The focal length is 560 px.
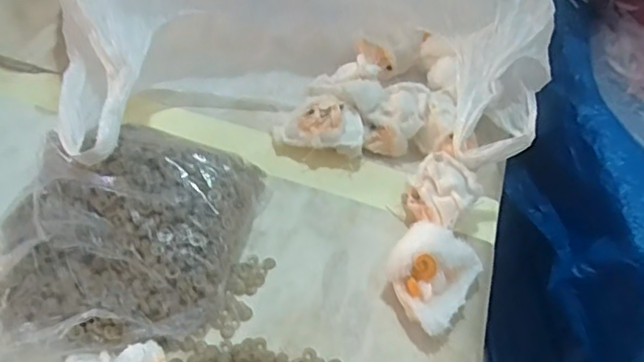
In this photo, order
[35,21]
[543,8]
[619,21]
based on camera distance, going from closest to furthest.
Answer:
1. [543,8]
2. [35,21]
3. [619,21]

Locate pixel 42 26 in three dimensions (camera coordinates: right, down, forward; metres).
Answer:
(-0.272, -0.150, 0.546)

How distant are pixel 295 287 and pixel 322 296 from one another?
0.020 metres

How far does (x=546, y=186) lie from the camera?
87.6 centimetres

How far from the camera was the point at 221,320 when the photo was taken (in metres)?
0.362

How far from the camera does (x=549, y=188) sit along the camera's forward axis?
0.864 m

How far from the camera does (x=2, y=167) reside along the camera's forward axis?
43.7 cm

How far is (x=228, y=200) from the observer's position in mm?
385

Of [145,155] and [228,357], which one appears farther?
[145,155]

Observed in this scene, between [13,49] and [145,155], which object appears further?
[13,49]

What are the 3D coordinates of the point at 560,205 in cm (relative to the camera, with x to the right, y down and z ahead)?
(35.2, 3.7, 83.1)

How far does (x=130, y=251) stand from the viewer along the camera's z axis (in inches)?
14.03

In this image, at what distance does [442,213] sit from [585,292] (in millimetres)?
418

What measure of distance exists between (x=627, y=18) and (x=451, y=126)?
58.5 centimetres

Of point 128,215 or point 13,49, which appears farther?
point 13,49

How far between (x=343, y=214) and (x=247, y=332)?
115mm

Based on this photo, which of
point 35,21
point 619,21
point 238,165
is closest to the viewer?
point 238,165

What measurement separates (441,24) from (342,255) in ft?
0.740

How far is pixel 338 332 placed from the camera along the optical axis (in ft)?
1.186

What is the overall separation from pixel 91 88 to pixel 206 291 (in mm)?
188

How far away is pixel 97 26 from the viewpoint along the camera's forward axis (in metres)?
0.423

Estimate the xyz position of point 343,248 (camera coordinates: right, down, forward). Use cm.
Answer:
(1.5, 4.8, 39.8)

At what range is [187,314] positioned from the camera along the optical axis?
1.141 ft
